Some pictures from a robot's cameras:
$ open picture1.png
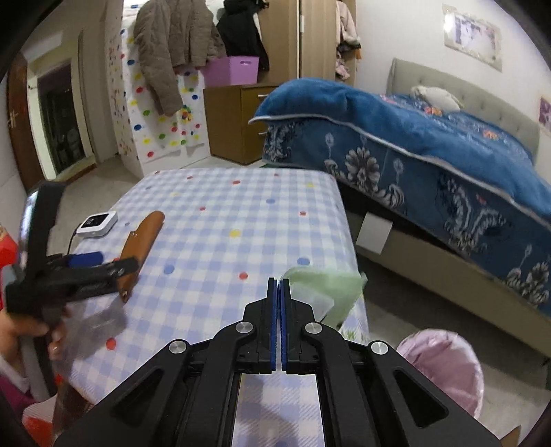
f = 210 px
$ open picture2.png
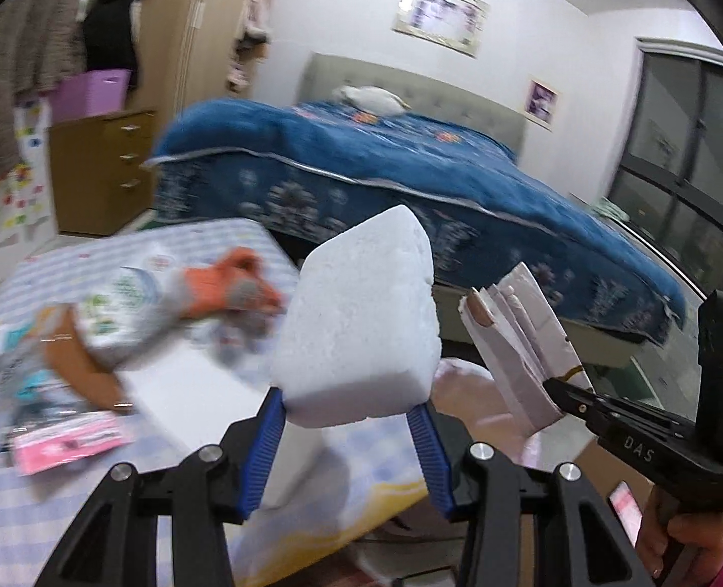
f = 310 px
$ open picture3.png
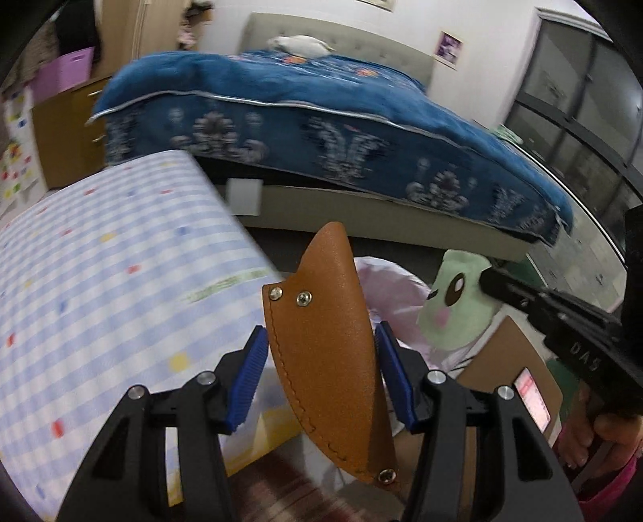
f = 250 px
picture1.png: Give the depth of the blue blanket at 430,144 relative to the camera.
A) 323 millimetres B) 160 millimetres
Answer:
A) 323 millimetres
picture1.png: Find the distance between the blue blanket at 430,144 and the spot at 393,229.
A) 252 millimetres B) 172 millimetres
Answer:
A) 252 millimetres
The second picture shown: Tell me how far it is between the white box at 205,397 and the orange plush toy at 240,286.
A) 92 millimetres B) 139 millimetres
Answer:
A) 92 millimetres
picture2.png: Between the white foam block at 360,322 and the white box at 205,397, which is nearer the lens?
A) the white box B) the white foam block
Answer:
B) the white foam block
